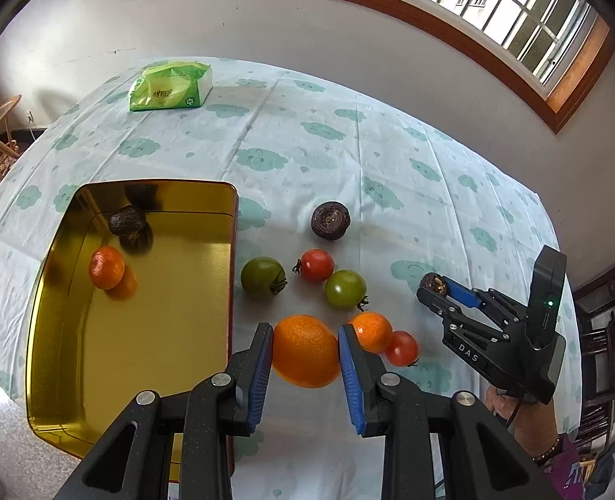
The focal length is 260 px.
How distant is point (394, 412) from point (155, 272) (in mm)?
223

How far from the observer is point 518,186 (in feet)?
1.837

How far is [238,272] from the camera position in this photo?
0.748 feet

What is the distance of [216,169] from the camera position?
284 mm

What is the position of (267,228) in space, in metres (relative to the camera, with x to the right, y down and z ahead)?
(-0.040, -0.022, 0.260)

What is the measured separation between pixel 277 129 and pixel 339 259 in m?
0.228

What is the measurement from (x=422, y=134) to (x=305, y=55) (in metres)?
0.461

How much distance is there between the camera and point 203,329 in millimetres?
194

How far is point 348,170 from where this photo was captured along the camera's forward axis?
0.340 m

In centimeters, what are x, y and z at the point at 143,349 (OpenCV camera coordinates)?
(-13.8, 8.1, 17.0)

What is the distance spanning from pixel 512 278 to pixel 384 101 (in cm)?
66.2

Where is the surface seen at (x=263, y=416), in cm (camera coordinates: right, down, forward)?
(-3.5, 13.0, 16.9)

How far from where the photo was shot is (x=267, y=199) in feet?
0.916

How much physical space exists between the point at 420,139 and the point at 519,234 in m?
0.303

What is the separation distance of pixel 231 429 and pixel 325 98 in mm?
536

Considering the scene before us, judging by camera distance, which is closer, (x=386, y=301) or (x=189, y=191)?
(x=189, y=191)

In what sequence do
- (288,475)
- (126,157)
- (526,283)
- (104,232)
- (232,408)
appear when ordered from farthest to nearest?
(526,283), (126,157), (104,232), (288,475), (232,408)

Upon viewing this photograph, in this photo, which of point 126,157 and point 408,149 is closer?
point 126,157

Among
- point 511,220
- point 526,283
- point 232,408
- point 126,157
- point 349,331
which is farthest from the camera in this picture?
point 511,220

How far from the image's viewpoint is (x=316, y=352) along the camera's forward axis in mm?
108

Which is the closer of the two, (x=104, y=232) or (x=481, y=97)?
(x=104, y=232)

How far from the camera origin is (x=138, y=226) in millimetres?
204

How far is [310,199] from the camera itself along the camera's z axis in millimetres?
295
